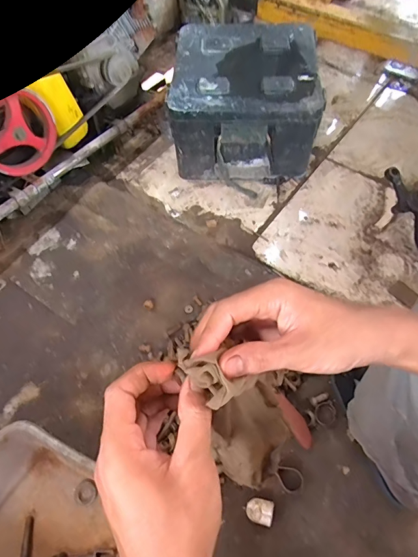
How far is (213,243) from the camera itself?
0.952 meters

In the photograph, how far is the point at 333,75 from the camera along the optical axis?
122.6 centimetres

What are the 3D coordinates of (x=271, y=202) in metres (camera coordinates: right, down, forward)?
(0.169, -0.206, 1.019)

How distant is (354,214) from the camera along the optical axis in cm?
98.1

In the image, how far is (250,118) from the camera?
87.1 cm

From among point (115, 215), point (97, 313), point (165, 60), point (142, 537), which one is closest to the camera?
point (142, 537)

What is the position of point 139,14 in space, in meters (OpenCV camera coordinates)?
(-0.179, -0.682, 0.976)

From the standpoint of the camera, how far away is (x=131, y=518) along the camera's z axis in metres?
0.199

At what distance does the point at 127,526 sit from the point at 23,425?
20.45 inches

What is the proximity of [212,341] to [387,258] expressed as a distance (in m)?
0.800

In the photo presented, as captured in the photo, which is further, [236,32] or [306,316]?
[236,32]

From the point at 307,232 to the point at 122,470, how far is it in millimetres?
842

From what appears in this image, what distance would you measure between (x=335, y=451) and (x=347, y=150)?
0.800 metres

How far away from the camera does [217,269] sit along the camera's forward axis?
0.887 metres

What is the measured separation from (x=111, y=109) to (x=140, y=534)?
1.058 meters

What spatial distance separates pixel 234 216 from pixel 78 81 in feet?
1.725

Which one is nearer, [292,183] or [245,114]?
[245,114]

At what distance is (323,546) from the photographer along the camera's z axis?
0.617 metres

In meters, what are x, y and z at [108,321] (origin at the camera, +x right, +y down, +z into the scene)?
(-0.226, 0.096, 0.848)

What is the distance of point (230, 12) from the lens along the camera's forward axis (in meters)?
1.279

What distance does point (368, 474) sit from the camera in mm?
673

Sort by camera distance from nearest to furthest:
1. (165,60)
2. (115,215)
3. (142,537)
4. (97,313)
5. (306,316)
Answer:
(142,537), (306,316), (97,313), (115,215), (165,60)

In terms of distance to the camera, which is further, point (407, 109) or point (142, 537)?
point (407, 109)
